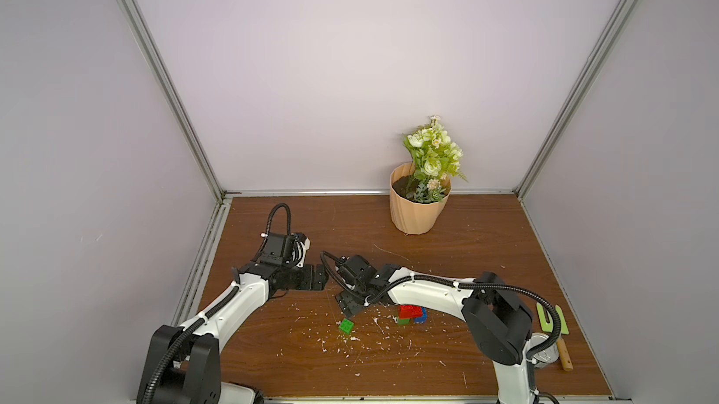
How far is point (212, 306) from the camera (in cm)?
51.7
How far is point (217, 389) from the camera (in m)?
0.47
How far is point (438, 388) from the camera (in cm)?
79.7
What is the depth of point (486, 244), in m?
1.08
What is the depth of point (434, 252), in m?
1.07
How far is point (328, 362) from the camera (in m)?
0.84
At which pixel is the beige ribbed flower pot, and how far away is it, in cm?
(410, 217), 100.3 cm
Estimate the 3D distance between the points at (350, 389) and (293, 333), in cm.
21.6
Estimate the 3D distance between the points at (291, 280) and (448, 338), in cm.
46.4
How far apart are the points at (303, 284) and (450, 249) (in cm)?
53.2
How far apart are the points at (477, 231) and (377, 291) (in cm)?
62.0
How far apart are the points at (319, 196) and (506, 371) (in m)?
0.87
